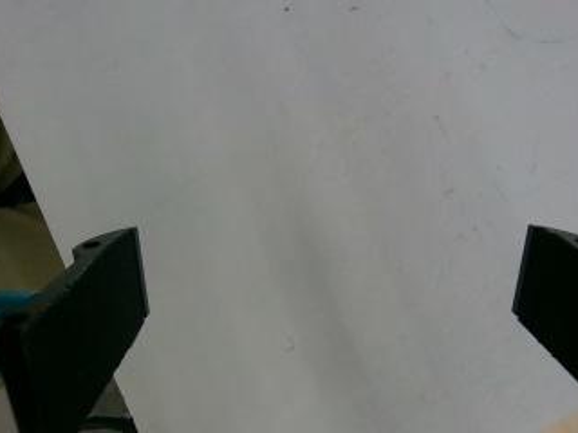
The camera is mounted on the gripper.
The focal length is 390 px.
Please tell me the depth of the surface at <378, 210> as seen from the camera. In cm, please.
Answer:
~23.2 cm
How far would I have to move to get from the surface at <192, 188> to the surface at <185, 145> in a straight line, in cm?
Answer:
~2.7 cm
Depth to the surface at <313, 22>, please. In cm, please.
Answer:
~24.2 cm
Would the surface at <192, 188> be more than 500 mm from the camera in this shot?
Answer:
no
